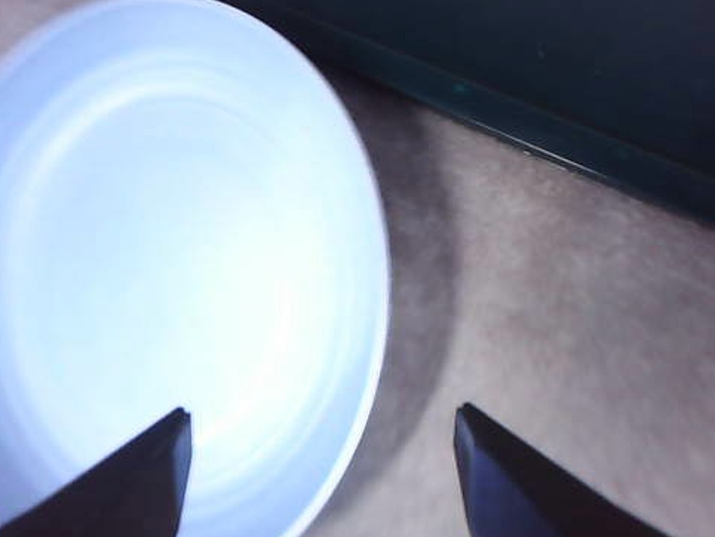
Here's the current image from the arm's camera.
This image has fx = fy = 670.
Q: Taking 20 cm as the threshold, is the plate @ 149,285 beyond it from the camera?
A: Yes.
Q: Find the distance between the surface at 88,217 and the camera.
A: 25.8 cm.
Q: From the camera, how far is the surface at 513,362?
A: 19.3 cm.
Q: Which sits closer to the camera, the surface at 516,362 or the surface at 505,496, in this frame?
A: The surface at 505,496.
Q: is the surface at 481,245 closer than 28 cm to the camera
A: Yes.
